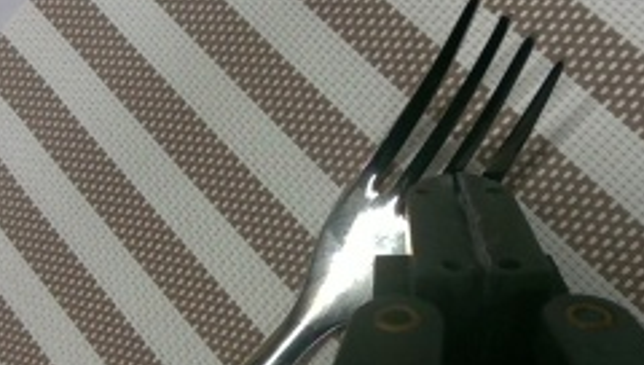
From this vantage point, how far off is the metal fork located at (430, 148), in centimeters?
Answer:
9.4
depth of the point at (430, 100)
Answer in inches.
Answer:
4.4
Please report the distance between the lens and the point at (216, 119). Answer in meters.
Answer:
0.132
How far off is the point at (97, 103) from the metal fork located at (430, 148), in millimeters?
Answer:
87
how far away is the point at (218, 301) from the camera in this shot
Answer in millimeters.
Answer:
129
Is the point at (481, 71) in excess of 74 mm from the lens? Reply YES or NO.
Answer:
YES
